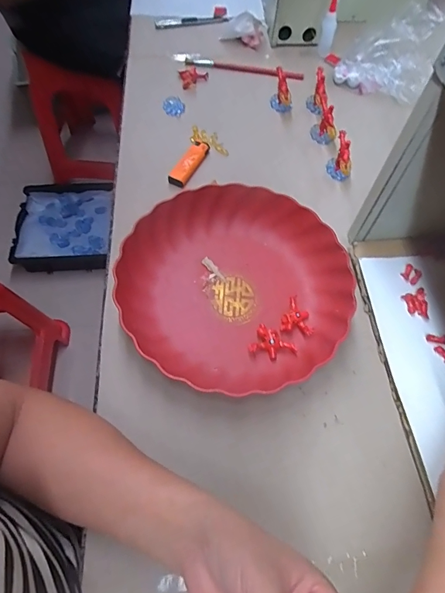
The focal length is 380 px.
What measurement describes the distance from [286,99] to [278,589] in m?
0.595

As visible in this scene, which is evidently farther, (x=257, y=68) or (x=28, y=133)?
(x=28, y=133)

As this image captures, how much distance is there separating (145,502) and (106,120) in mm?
2159

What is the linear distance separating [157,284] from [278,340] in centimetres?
14.8

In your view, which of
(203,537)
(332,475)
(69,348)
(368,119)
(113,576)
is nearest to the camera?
(203,537)

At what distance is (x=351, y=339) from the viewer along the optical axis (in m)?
0.419

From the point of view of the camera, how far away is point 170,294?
1.430 feet

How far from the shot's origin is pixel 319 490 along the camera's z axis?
0.366 meters

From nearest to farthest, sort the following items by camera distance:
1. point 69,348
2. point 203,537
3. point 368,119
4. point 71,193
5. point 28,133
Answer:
point 203,537
point 368,119
point 69,348
point 71,193
point 28,133

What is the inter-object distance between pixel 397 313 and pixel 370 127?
0.390 metres

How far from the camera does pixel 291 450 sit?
370 millimetres

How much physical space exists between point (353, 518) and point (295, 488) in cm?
5.8

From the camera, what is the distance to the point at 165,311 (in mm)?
425

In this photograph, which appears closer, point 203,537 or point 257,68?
point 203,537

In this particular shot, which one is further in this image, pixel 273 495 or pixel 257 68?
pixel 257 68

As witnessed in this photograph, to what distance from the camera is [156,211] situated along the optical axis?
0.448m

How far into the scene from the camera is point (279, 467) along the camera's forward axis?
14.34 inches

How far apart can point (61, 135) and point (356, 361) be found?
5.948ft

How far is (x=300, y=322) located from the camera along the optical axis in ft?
1.383

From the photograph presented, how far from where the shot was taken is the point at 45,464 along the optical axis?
11.53 inches

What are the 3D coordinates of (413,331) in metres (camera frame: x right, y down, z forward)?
(0.207, 0.038, 0.417)

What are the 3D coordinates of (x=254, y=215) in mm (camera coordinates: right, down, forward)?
(40, -101, 477)

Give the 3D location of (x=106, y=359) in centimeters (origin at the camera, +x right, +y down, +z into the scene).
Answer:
(-12.2, 6.6, 40.4)
